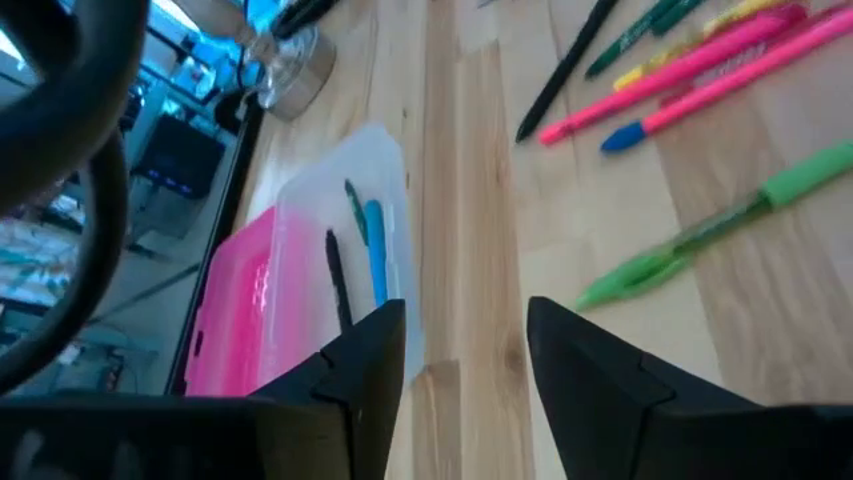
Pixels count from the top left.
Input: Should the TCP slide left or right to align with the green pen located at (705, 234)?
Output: The answer is right.
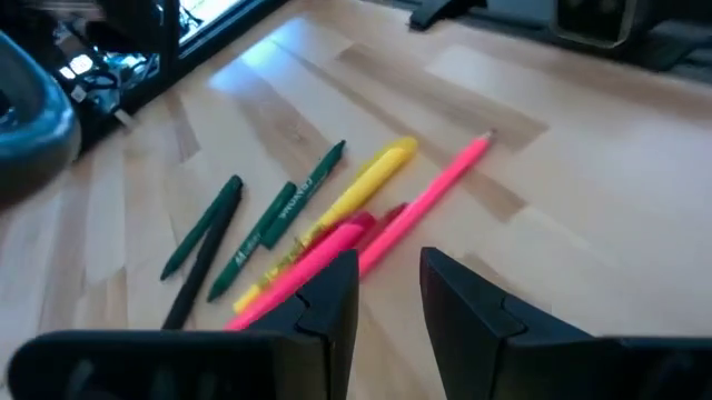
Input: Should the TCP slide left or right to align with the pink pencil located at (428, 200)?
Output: The answer is right.
